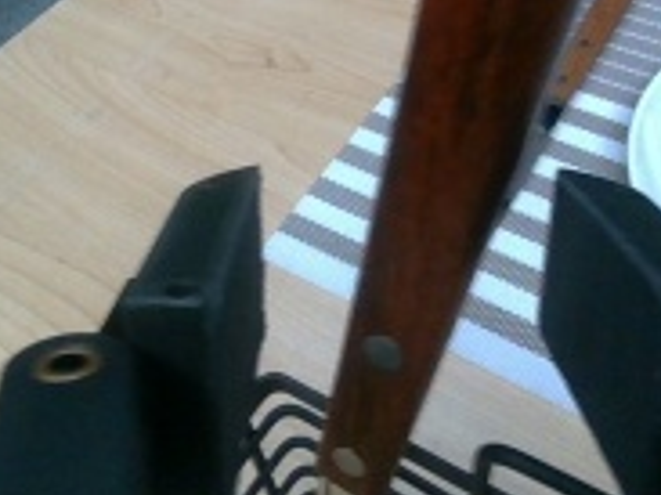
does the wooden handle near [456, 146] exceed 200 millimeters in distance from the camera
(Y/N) N
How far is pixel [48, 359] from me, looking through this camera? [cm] Somewhere near 6.8 centimeters.
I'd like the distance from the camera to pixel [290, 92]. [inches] Approximately 15.0 inches.
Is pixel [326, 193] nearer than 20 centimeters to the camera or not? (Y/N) N
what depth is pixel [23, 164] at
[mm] Pixel [23, 164] sits about 367 millimeters away.
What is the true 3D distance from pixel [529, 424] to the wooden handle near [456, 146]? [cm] Estimated: 20.2 centimeters.
